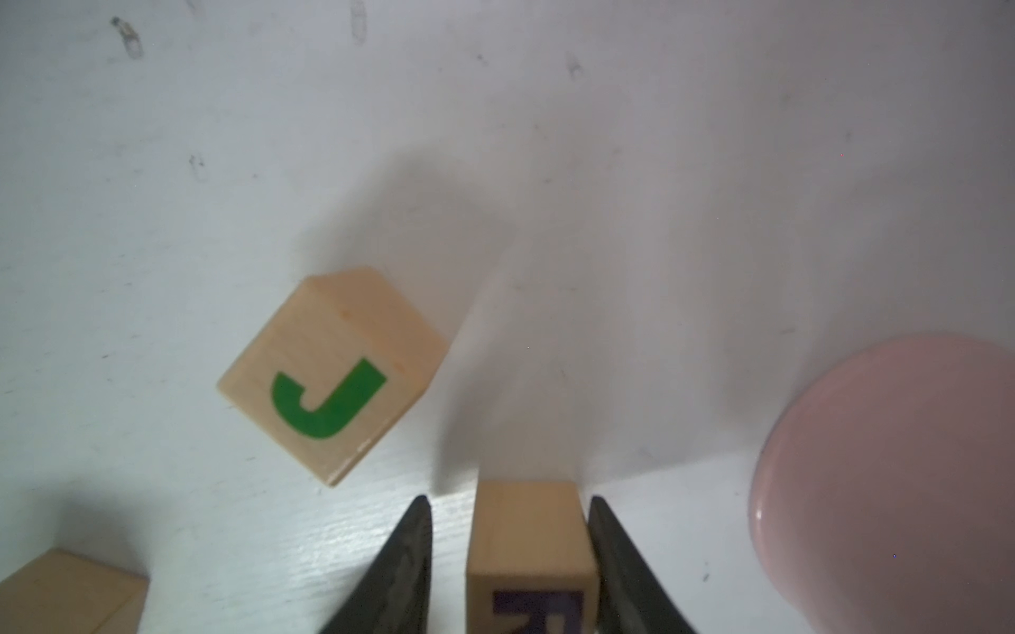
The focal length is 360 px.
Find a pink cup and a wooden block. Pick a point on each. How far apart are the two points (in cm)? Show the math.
Pink cup: pixel (883, 492), depth: about 7.8 cm
Wooden block: pixel (340, 364), depth: about 6.7 cm
Gap across the image: about 11.7 cm
Depth gap = 7.8 - 6.7 = 1.1 cm
Distance = sqrt(gap across the image^2 + depth gap^2) = sqrt(11.7^2 + 1.1^2) = 11.8 cm
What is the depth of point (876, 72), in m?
0.086
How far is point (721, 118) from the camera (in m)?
0.087
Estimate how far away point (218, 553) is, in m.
0.107
